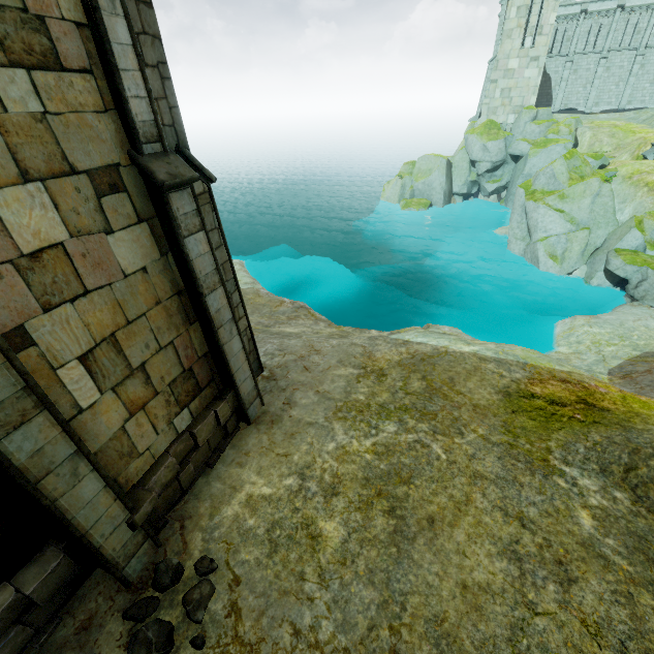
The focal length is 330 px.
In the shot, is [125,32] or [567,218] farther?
[567,218]

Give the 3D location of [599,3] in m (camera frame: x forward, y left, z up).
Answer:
(40.09, -33.03, 39.19)

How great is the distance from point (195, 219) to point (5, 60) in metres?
2.92

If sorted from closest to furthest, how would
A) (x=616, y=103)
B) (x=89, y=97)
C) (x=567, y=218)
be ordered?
(x=89, y=97), (x=567, y=218), (x=616, y=103)

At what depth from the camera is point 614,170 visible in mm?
24853

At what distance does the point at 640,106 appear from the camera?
42.9m

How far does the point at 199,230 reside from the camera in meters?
6.35

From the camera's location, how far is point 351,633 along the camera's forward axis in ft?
17.1

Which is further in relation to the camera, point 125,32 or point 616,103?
point 616,103

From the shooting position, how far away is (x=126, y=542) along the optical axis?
5.51 m

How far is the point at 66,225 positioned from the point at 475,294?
86.6 feet

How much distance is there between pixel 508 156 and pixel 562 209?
1921 centimetres

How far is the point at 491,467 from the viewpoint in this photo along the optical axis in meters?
7.25

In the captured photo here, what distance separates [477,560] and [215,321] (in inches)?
262

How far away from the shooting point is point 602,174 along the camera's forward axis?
23.5m

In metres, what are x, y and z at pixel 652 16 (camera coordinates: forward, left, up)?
(38.90, -38.21, 36.54)

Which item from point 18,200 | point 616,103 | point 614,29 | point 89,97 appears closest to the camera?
point 18,200

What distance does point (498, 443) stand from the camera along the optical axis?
7.74 metres

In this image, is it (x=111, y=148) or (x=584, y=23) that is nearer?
(x=111, y=148)

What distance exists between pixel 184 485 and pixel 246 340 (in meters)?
3.85

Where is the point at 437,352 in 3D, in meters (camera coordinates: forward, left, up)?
(10.80, -3.61, -0.83)

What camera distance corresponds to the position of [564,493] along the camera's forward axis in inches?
263

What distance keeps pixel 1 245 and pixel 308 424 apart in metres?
6.62
